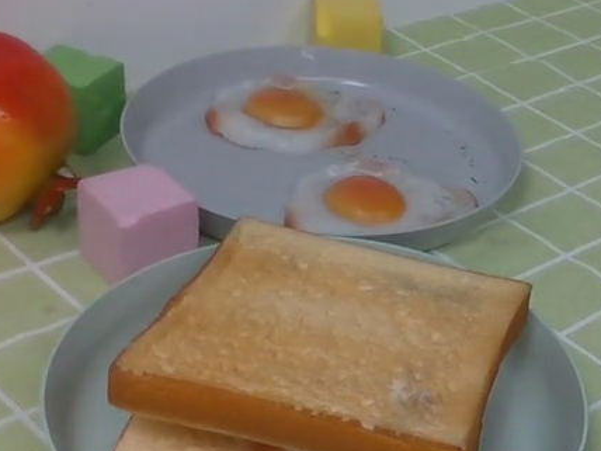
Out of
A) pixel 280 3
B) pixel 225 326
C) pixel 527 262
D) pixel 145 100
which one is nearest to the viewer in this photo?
pixel 225 326

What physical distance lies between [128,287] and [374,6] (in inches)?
10.95

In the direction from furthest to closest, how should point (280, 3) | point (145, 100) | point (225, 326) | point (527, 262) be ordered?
1. point (280, 3)
2. point (145, 100)
3. point (527, 262)
4. point (225, 326)

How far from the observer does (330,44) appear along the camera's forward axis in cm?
68.7

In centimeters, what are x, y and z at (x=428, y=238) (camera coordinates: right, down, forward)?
(5.4, 0.5, 53.5)

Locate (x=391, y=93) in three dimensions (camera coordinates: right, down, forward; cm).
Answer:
(4.7, -6.9, 66.6)

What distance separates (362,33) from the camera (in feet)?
2.251

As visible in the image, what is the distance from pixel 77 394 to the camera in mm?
449

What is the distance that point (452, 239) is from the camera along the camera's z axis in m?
0.556

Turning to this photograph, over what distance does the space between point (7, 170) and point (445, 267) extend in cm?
17.5

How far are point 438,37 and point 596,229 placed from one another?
22.5cm

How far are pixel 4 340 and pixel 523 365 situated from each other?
0.628 ft

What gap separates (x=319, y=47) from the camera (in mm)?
674

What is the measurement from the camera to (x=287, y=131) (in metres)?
0.621

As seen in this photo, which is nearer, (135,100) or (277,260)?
(277,260)

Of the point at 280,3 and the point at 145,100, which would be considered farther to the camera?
the point at 280,3

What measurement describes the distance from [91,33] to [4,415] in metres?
0.242

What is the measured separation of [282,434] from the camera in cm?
38.0

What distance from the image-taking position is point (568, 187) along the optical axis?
0.611 metres

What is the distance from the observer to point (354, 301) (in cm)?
44.1

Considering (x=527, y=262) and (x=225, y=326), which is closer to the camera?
(x=225, y=326)

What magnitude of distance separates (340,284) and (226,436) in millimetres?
75

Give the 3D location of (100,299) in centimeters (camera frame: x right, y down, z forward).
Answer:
(-7.1, 2.7, 47.1)
